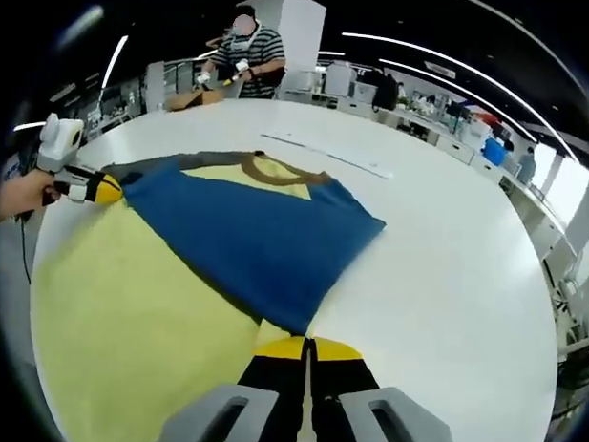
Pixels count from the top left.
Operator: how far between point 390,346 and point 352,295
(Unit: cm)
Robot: 4.9 centimeters.
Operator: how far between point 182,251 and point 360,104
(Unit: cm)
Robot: 229.9 centimeters.
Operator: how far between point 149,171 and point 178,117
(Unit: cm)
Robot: 60.5 centimeters.
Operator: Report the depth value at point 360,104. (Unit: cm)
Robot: 186.5 centimeters.
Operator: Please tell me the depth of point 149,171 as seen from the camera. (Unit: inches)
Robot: 10.8 inches.
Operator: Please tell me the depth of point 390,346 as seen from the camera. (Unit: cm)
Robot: 10.5 centimeters.
